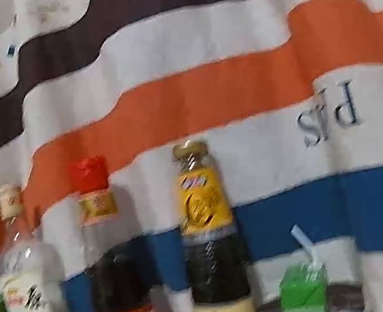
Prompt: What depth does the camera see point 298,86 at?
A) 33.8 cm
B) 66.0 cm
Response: A)

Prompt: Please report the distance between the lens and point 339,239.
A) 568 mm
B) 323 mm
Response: B)

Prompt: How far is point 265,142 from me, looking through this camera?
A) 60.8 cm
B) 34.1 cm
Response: B)

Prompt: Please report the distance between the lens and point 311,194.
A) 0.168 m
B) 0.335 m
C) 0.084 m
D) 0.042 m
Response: B)

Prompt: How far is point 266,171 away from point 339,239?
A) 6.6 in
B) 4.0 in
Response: B)

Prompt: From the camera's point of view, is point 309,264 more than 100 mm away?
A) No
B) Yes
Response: B)

